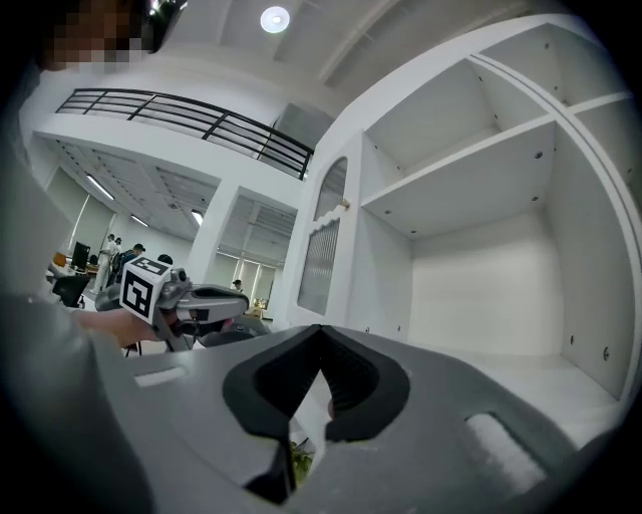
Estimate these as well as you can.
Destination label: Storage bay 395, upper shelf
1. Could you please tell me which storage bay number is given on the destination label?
The label gives storage bay 395.
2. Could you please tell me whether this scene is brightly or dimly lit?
Brightly lit
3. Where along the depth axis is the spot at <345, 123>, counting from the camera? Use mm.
1277 mm
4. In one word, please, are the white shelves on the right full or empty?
Empty
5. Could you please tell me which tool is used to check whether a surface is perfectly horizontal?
A spirit level
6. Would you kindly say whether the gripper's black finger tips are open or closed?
Closed, with tips together
